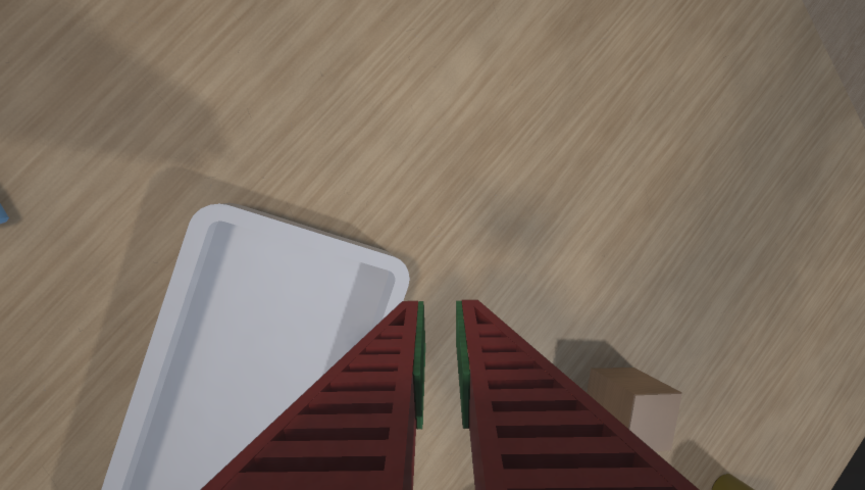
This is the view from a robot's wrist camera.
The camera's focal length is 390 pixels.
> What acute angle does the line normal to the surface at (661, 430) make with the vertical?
0°
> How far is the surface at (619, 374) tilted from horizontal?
90°
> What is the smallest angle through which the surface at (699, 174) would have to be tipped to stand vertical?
90°
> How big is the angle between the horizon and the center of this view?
71°
